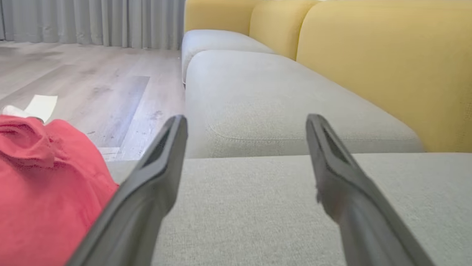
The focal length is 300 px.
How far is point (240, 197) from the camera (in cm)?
35.5
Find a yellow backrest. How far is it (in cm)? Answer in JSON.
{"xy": [458, 63], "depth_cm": 71.2}
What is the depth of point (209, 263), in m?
0.259
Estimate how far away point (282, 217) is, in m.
0.323
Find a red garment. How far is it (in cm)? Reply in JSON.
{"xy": [13, 191], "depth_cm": 20.2}
